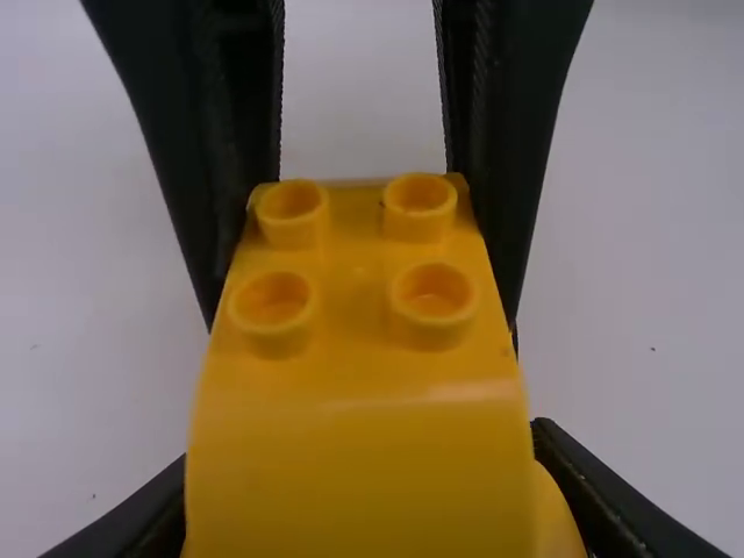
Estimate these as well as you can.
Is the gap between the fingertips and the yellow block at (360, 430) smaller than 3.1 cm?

nope

